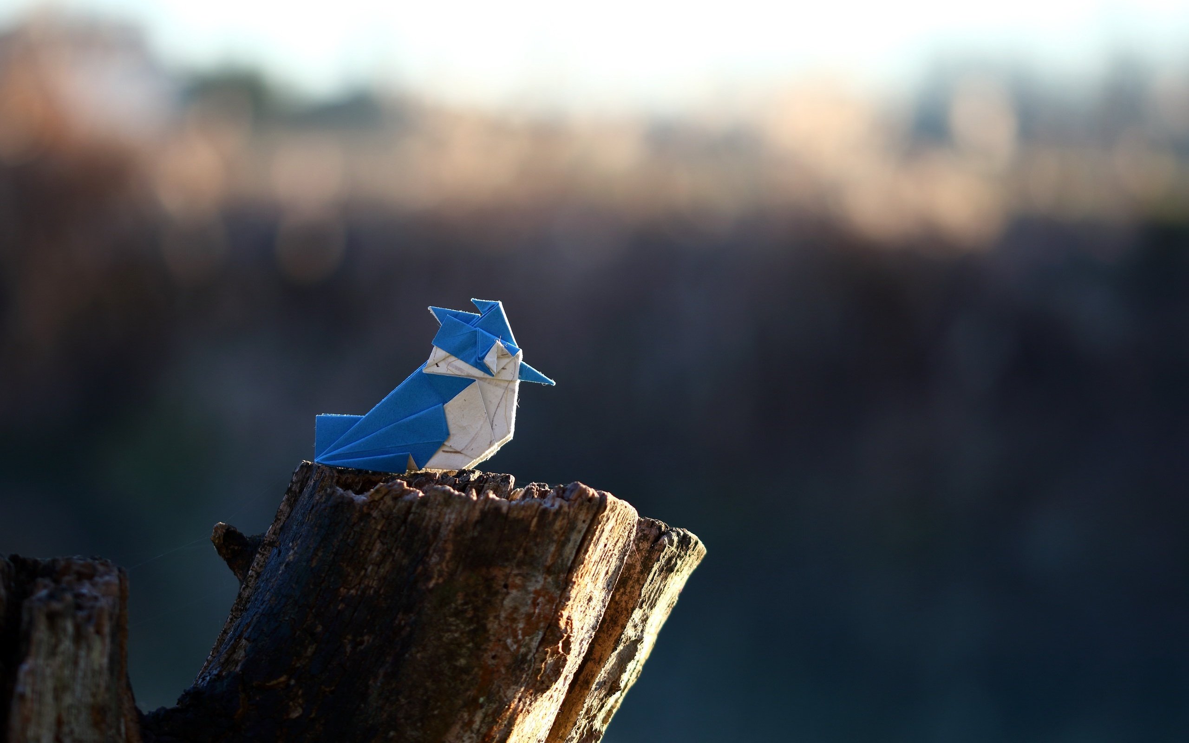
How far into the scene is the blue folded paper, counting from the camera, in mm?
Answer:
393 millimeters.
